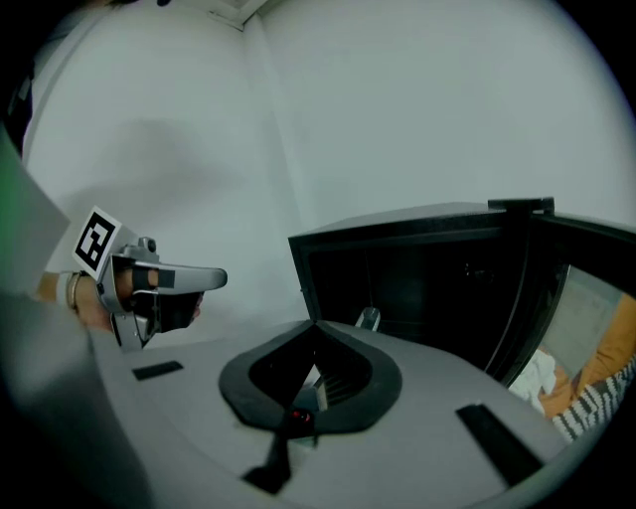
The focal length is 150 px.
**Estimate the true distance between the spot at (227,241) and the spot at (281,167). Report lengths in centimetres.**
39.8 cm

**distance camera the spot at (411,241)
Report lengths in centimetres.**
17.5 cm

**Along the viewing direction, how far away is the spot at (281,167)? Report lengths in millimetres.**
618 mm

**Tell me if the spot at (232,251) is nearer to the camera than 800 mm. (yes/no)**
yes

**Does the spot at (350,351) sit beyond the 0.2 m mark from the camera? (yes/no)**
no

